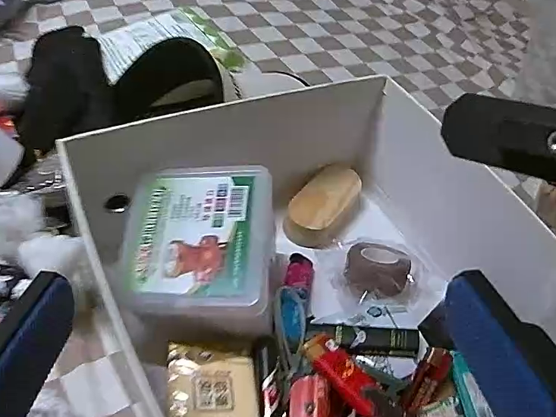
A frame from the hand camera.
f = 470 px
Operator: Taking the box located at (447, 208) as the fixed target, in which direction, right or left, must the white container located at (194, 260) travel within the frame?
(1) right (2) left
Robot: (1)
Operator: Would a 7 inches gap between the fingers be too small for the white container located at (194, 260)?
(1) Yes (2) No
Robot: (2)
